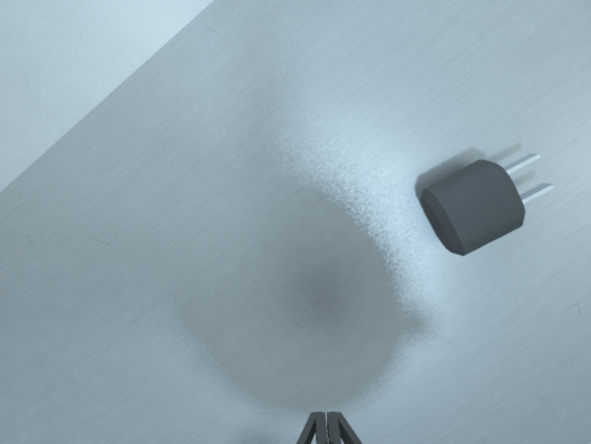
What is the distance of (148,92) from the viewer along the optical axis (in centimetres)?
16.1

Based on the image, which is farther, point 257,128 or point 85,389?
point 85,389

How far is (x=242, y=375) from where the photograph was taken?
0.18 meters

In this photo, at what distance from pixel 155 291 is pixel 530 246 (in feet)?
0.53

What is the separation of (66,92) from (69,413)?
0.15 metres

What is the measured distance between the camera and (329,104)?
0.16m

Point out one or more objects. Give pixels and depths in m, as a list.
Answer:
- plug [477, 204]: 0.140 m

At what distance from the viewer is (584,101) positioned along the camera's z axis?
156mm

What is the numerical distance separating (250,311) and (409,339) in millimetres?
71

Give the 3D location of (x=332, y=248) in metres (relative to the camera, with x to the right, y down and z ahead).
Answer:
(0.016, 0.011, 0.169)

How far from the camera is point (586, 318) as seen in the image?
17.1 cm

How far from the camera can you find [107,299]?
6.96 inches

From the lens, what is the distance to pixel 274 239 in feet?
0.56

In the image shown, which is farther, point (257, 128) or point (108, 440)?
point (108, 440)

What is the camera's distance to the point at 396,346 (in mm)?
176

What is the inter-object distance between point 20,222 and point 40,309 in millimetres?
40

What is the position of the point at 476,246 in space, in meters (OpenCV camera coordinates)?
(0.066, 0.009, 0.145)
